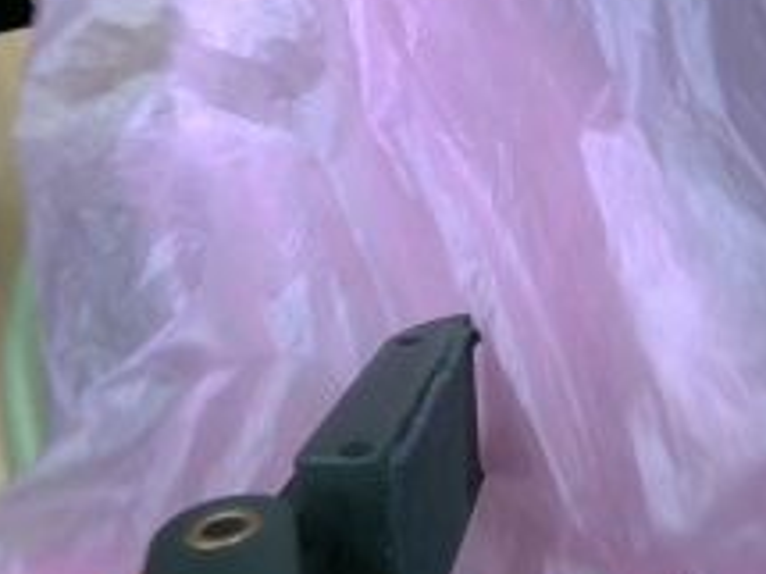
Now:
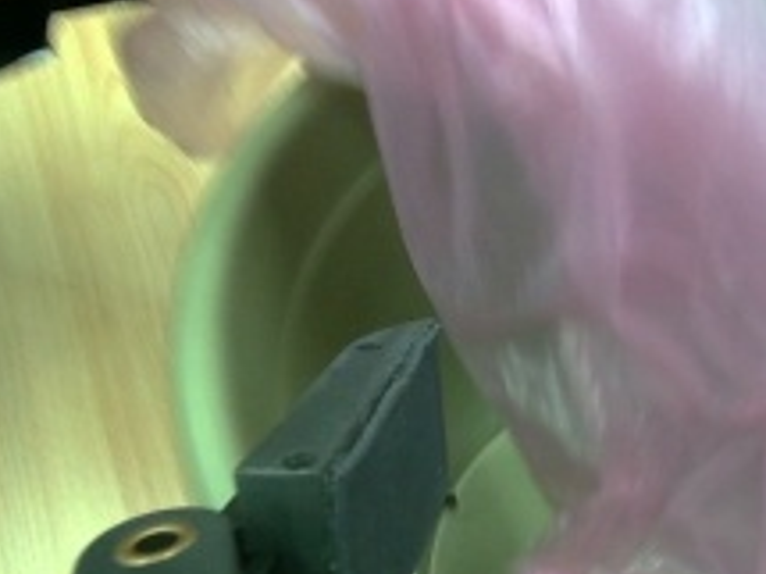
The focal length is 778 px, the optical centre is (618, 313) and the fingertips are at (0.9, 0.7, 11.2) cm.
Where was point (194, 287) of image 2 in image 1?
[21, 283]
